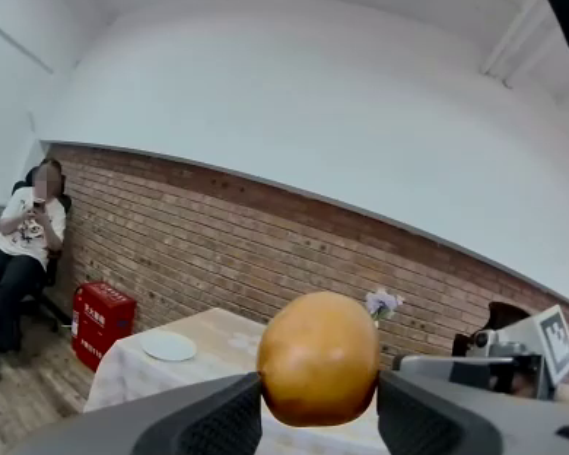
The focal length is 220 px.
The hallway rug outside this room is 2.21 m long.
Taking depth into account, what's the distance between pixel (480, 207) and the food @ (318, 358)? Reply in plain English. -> Approximately 135.2 cm.
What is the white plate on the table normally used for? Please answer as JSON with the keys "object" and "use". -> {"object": "plate", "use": "holding or serving food"}
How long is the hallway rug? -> 2.21 m
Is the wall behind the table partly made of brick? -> Yes, the lower part of the wall is brick.
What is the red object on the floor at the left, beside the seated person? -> It is a red box with white writing on it.
